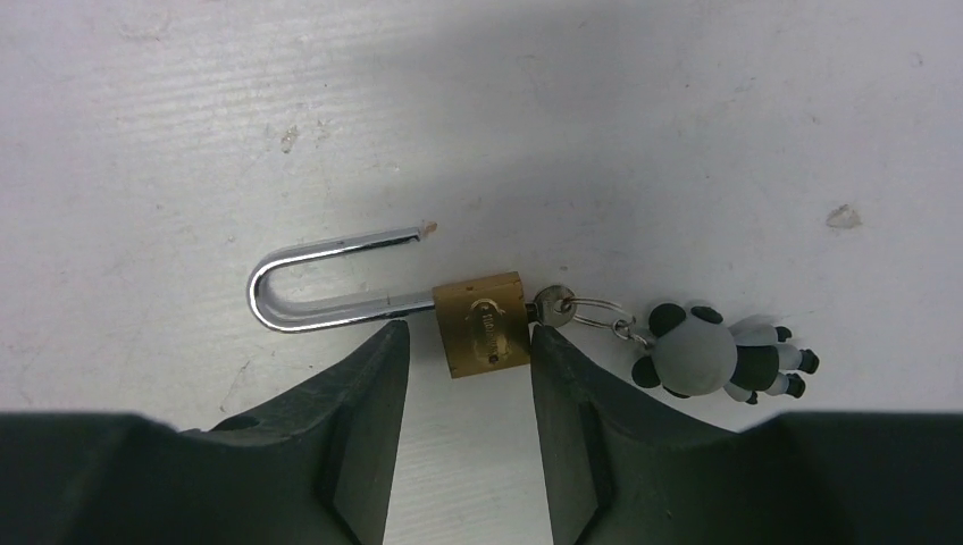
| object width the small brass padlock at (479, 305) (cm) | 2.6 |
| estimated depth of the small brass padlock at (479, 305) (cm) | 14.8 |
